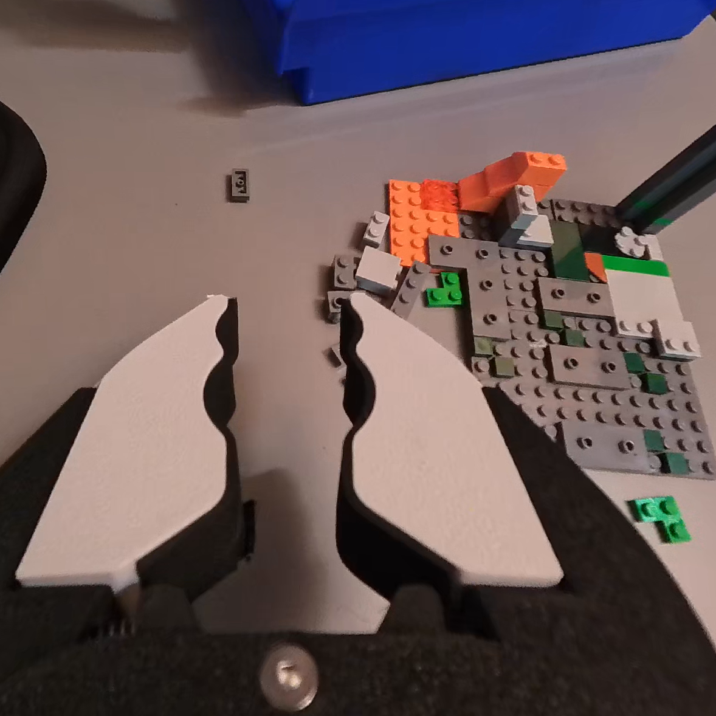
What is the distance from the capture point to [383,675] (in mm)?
52

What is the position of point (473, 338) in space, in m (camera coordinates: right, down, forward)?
(0.044, -0.009, 0.208)

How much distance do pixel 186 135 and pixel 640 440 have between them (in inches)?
9.22

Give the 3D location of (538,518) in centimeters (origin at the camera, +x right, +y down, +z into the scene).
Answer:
(2.5, 2.2, 7.6)

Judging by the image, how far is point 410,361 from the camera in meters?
0.10

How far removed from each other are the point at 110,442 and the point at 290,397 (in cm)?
11.0

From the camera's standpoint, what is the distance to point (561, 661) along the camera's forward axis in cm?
6.0

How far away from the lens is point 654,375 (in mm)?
221

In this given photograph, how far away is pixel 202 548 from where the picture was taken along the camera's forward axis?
0.07m

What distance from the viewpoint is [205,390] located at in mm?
90

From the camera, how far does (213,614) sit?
0.15 meters

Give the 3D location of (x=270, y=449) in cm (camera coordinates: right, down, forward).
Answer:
(-3.4, 3.3, 17.8)

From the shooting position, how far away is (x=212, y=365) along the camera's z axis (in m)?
0.10

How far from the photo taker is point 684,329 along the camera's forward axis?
22.9cm
